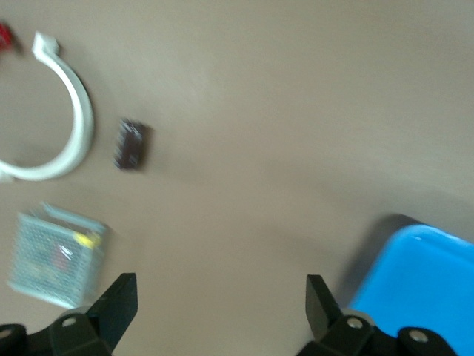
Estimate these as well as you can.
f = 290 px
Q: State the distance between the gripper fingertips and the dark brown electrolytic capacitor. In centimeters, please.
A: I estimate 24.6 cm.
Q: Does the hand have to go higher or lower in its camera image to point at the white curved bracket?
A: Should be up.
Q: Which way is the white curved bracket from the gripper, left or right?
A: The white curved bracket? left.
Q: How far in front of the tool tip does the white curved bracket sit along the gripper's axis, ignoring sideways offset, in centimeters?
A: 20.1 cm along the approach axis.
